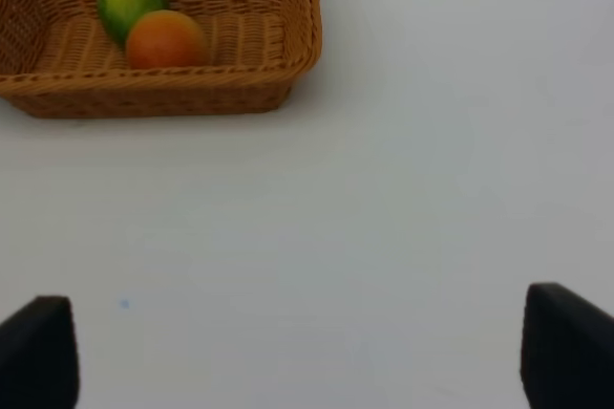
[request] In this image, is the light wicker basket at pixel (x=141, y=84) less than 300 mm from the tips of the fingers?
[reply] No
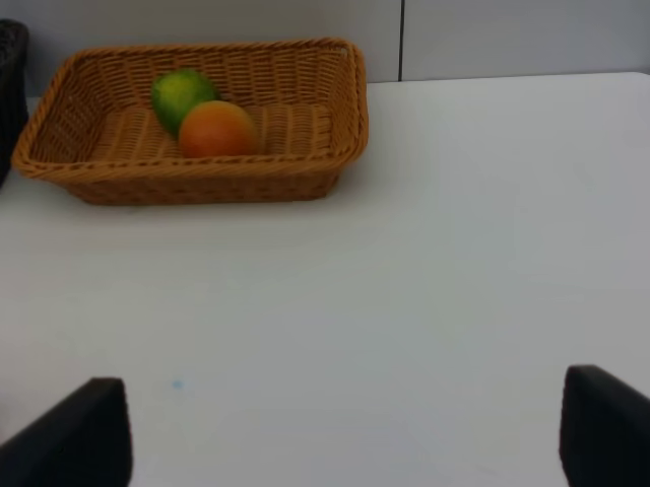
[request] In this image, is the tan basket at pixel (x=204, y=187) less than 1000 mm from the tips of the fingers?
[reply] Yes
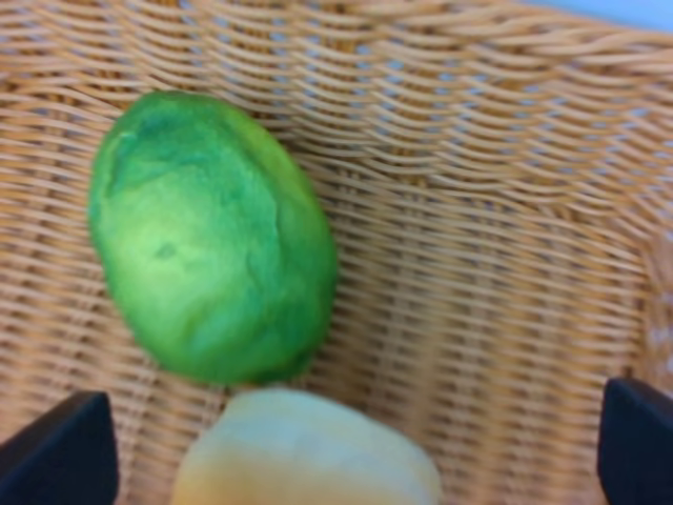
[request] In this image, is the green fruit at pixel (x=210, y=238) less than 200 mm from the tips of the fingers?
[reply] Yes
